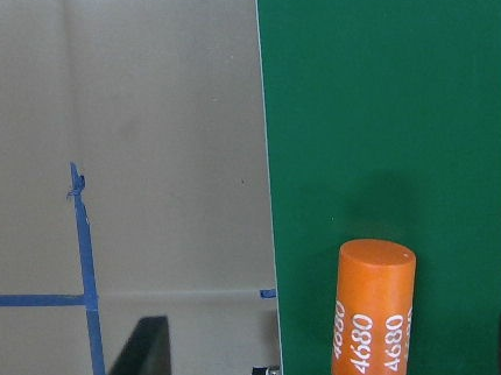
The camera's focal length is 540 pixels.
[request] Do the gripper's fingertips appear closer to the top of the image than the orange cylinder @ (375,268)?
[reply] no
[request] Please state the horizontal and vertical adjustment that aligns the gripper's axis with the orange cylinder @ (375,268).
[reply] 1.4 inches to the right and 1.3 inches down
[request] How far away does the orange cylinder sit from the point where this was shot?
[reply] approx. 12.1 inches
